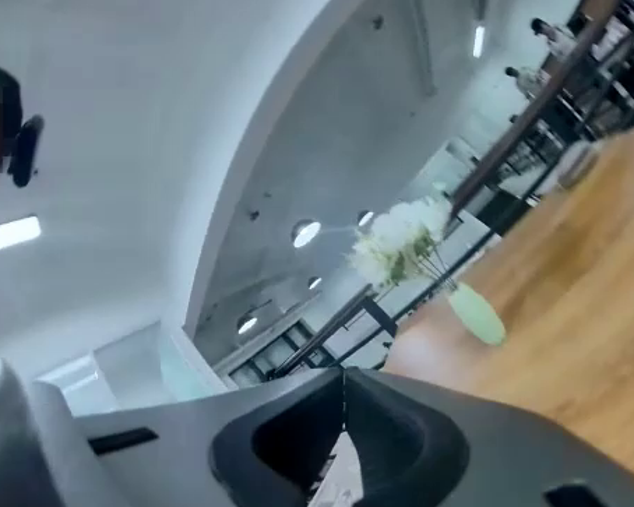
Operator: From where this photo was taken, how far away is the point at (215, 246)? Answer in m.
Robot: Approximately 1.85 m.
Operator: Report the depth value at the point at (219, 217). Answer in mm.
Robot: Approximately 1624 mm.
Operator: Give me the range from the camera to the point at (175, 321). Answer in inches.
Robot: It's 91 in away.
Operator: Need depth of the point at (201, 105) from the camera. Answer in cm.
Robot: Estimated at 144 cm.
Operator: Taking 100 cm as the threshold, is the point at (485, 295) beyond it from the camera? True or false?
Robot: false
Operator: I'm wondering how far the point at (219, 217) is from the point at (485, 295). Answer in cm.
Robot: The distance is about 173 cm.
